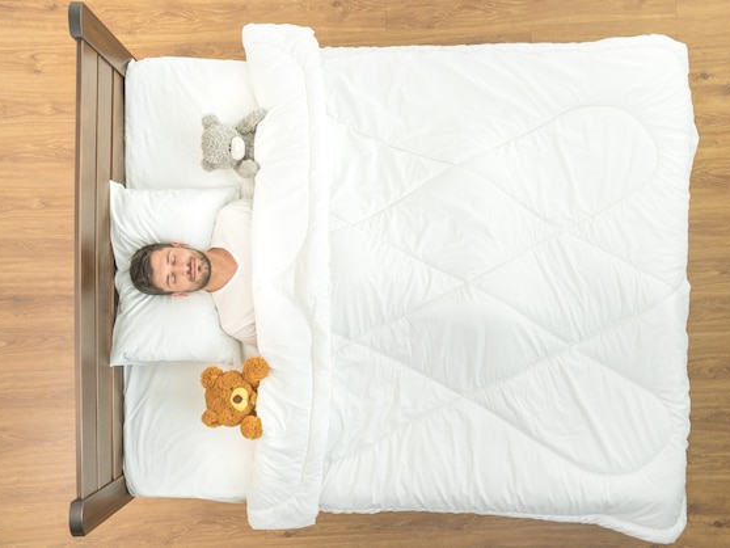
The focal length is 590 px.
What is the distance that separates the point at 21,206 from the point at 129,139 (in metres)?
0.55

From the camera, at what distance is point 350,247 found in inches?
52.3

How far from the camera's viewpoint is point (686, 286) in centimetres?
135

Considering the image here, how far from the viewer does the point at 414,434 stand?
1.33 m

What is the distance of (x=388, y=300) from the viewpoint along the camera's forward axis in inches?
51.6

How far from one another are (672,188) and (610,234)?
0.19 m

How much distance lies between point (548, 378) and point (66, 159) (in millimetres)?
1537

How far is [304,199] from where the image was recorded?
4.33 ft

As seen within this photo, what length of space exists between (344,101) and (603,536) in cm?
141

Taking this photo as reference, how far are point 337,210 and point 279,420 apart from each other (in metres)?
0.49

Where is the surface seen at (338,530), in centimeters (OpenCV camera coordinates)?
(-8, 75, 173)

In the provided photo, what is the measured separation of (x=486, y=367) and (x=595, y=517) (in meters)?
0.45

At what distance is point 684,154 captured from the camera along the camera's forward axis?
4.42 ft

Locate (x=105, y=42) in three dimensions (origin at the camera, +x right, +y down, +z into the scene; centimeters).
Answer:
(-61, -55, 140)

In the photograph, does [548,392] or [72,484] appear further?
[72,484]

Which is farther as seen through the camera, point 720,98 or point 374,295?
point 720,98

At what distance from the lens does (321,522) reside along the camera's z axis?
68.0 inches

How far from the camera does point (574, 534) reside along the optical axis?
5.49ft

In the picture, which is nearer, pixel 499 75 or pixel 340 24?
pixel 499 75

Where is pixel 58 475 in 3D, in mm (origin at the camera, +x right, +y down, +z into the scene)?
(-918, 603, 1784)

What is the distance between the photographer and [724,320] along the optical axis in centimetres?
168
